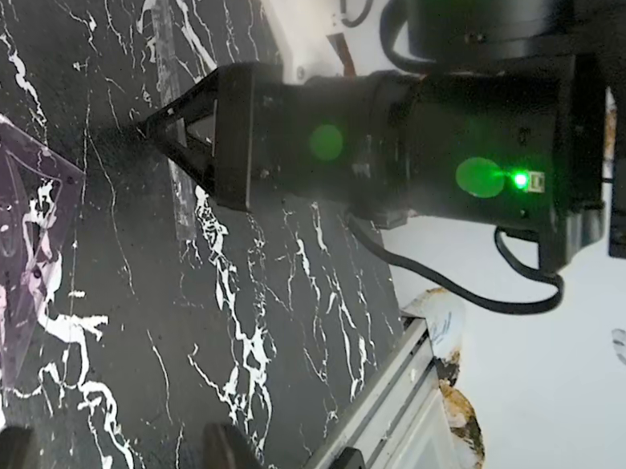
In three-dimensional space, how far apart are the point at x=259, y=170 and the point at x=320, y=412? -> 25.6 cm.
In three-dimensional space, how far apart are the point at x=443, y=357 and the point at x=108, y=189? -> 47.5 cm.
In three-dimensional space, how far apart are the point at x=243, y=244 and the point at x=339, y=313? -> 14.3 cm.
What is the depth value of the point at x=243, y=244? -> 39.7 cm.
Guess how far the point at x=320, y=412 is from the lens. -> 47.2 cm.
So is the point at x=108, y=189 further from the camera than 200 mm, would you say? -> Yes.
